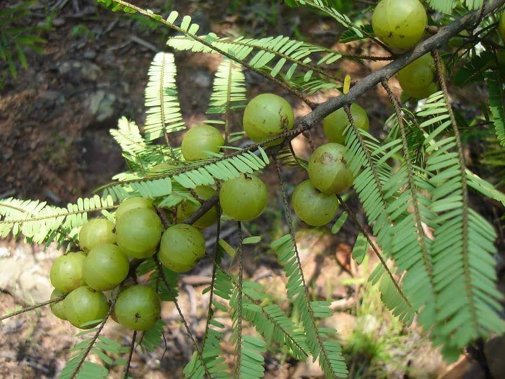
- I'd like the distance from the camera to the green fruit at pixel x=267, y=118.
- 11.2 inches.
- Measure the width of the green fruit at pixel x=267, y=118 from the image.
- 1.0 inches.
